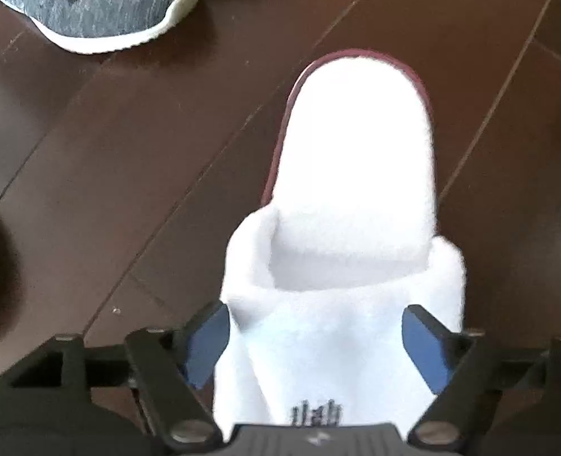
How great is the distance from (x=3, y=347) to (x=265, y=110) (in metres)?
0.200

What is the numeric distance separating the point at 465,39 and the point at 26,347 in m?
0.315

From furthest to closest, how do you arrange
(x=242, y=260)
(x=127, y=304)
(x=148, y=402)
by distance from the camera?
(x=127, y=304) → (x=242, y=260) → (x=148, y=402)

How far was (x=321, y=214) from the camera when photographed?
154 millimetres

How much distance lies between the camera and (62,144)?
21.8cm

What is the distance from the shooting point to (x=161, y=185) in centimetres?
20.7

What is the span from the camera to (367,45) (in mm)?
224

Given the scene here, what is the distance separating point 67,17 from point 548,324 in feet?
1.086

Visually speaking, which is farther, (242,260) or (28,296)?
(28,296)

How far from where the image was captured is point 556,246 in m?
0.189

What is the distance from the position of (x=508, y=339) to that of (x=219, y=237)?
151mm

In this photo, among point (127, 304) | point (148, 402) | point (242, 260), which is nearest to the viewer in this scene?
point (148, 402)

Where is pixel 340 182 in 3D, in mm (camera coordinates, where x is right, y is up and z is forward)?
(23, 17, 156)

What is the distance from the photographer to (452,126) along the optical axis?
0.685 feet

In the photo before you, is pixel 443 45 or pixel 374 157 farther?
pixel 443 45

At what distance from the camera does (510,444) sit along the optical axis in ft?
0.161

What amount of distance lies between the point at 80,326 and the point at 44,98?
5.69 inches

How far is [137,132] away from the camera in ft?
0.712

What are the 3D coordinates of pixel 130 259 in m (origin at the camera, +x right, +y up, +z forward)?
(-0.075, -0.016, 0.199)

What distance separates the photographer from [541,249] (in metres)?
0.188

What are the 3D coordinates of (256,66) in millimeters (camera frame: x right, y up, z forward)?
(-15, 91, 224)

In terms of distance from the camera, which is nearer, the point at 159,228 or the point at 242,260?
the point at 242,260

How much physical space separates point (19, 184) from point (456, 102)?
259 millimetres
